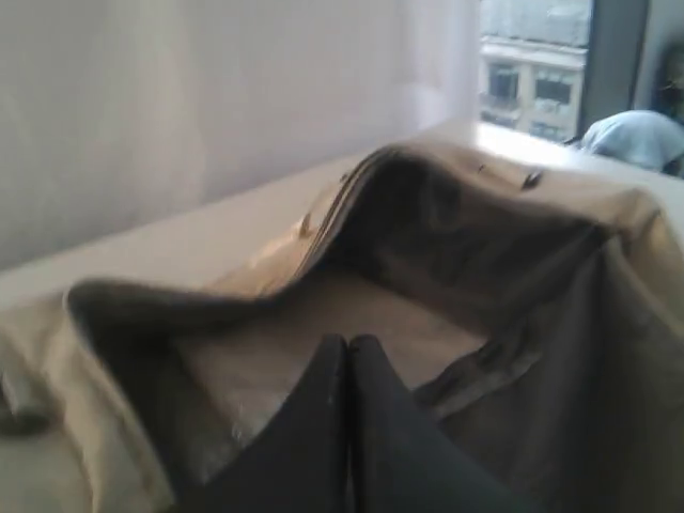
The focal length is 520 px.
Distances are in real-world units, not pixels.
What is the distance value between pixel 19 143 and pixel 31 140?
13 millimetres

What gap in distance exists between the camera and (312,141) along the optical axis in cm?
88.6

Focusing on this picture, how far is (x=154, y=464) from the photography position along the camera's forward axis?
246mm

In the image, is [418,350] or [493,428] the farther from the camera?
[418,350]

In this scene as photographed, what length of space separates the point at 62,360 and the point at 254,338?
162mm

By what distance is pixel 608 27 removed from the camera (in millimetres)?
2111

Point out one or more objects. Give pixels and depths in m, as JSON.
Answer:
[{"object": "open bag", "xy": [449, 214], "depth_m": 0.442}]

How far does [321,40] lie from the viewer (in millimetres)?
826

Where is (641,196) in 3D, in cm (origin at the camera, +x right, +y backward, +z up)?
(19.8, -34.9, 2.4)

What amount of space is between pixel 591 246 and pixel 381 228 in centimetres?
16.6

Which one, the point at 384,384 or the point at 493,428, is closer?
the point at 384,384

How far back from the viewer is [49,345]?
1.064 ft

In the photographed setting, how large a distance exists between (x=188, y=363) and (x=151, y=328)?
0.04 metres

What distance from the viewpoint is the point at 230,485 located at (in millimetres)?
64

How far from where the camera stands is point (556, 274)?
1.208 feet

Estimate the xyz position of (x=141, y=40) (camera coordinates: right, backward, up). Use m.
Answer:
(-0.247, -0.661, 0.240)

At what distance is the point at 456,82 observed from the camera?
1.06m

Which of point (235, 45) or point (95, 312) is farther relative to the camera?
point (235, 45)
